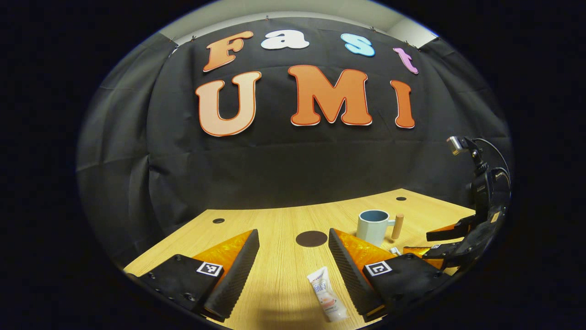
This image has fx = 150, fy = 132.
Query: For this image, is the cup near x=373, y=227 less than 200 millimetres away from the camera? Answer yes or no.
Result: no
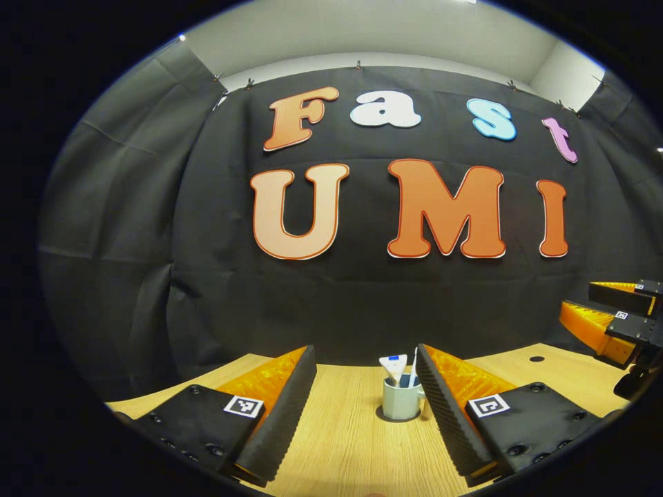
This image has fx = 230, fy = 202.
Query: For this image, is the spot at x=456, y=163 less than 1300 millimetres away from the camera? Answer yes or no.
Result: yes
